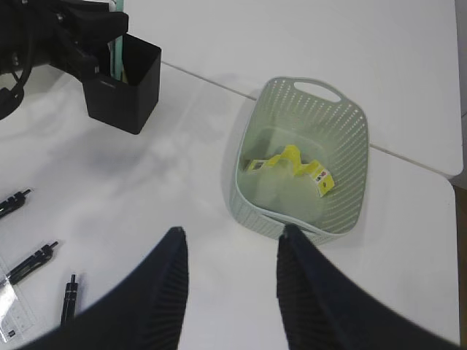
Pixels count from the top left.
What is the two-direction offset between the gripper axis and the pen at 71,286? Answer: Left: 16.2 centimetres, down: 19.9 centimetres
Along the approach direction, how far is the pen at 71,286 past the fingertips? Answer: 19.2 centimetres
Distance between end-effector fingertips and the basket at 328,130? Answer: 43.8 centimetres
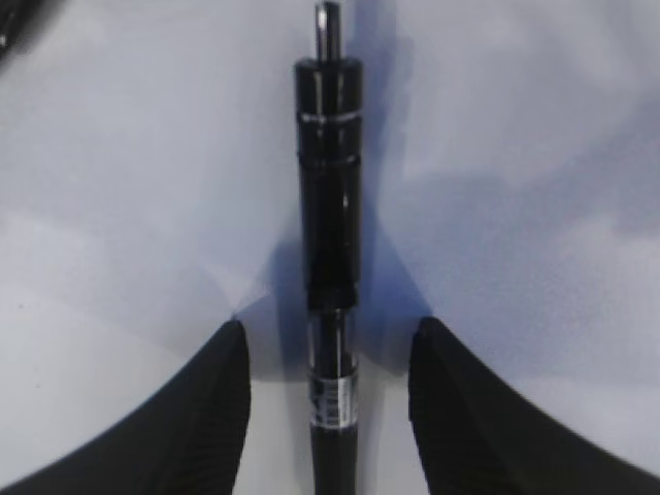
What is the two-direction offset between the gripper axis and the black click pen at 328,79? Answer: Right: 0.0 centimetres, up: 6.1 centimetres
